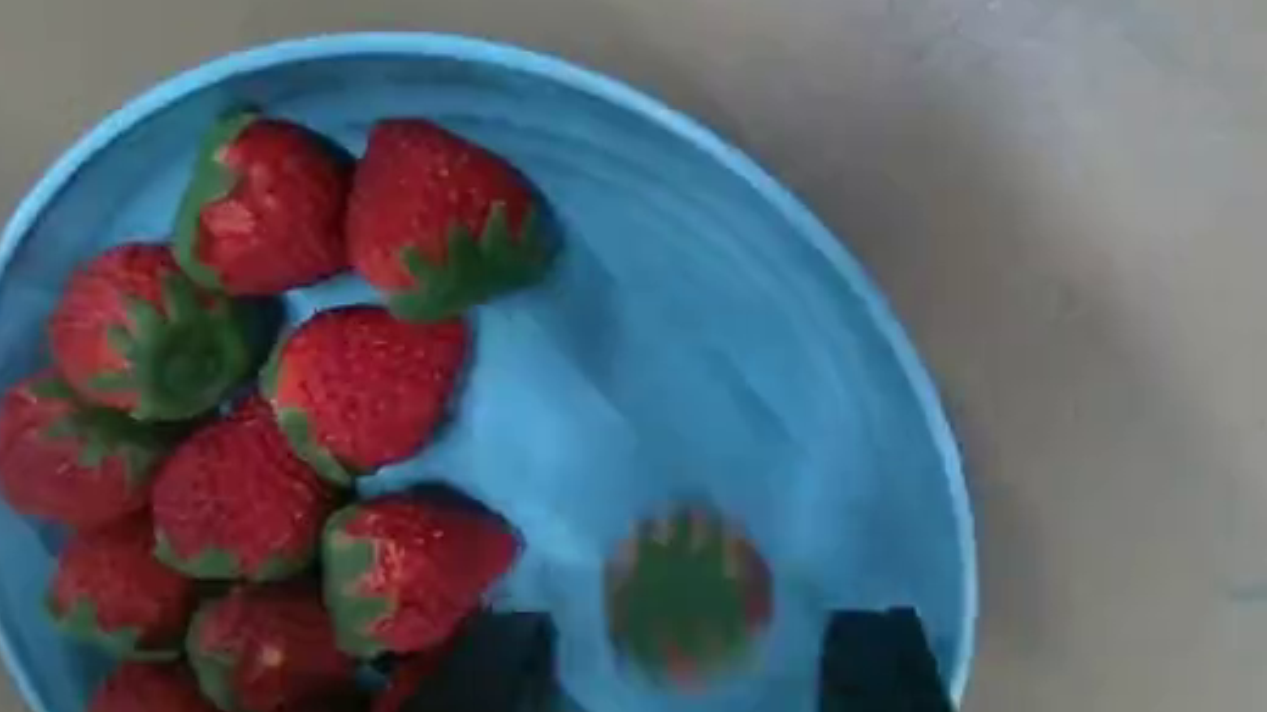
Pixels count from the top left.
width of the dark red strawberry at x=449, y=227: 3.3 cm.
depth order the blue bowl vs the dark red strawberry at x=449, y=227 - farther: The blue bowl.
